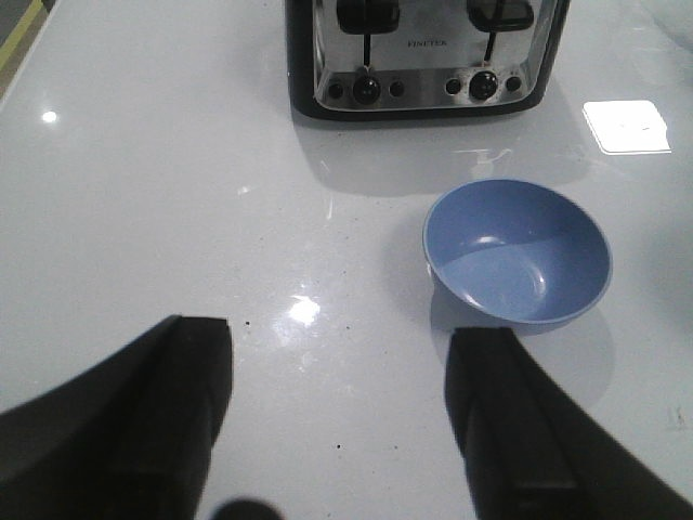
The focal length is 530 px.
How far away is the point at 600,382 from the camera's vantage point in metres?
0.382

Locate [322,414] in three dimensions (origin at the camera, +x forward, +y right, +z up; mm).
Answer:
(368, -17, -123)

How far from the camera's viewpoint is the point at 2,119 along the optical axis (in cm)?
56.8

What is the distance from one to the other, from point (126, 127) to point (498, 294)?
0.410 meters

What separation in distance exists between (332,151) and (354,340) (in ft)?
0.696

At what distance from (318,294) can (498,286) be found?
5.72 inches

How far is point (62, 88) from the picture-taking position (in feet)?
1.973

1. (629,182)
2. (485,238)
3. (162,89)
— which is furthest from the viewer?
(162,89)

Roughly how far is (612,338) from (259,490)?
27.7 centimetres

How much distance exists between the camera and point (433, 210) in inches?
16.15

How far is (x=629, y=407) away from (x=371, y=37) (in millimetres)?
363

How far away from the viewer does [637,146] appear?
535 mm

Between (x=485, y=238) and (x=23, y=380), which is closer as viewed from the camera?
(x=23, y=380)

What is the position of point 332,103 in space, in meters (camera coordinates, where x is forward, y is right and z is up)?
(0.525, -0.014, 0.131)

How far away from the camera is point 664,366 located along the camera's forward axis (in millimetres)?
388

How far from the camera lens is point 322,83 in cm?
51.1

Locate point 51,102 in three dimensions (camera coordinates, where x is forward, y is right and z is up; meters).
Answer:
(0.586, -0.324, 0.146)

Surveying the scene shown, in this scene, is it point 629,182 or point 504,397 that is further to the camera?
point 629,182

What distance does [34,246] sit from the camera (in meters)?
0.461

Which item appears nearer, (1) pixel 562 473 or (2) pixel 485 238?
(1) pixel 562 473

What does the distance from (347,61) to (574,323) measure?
0.303 meters

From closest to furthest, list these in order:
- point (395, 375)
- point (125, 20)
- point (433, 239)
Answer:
1. point (395, 375)
2. point (433, 239)
3. point (125, 20)

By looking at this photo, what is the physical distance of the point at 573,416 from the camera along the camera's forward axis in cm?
8.4
